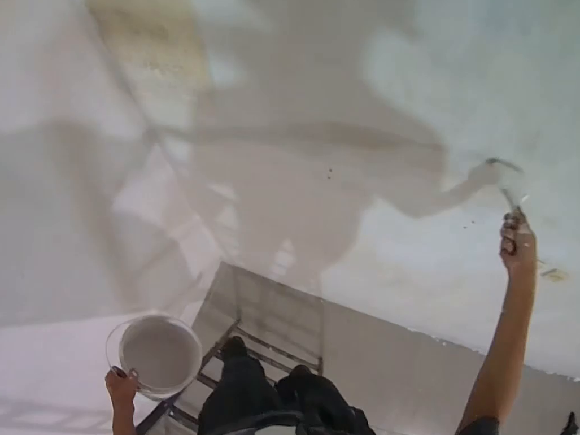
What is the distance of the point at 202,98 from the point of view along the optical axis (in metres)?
0.755

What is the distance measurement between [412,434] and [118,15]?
2.587 meters

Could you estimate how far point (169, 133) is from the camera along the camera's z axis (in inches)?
37.19

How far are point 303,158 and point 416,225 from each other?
1.281ft

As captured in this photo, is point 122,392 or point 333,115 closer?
point 122,392

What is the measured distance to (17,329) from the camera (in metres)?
0.663

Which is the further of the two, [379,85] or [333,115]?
[333,115]

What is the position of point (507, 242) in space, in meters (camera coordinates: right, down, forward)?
(0.356, 0.040, 0.486)

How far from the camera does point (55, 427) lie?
2.722 feet

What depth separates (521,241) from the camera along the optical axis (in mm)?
461

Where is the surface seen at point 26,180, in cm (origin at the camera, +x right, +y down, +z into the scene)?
(-54.7, -8.0, 57.5)

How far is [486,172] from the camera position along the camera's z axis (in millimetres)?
639

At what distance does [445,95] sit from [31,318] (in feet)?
3.535

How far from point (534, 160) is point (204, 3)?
648mm

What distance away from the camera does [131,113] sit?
0.829 m

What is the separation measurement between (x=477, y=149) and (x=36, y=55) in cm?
86.7

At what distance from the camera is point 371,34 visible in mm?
476

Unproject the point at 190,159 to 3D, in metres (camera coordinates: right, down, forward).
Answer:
(-0.312, -0.186, 1.063)

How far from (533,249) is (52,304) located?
1101 mm

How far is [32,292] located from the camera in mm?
693
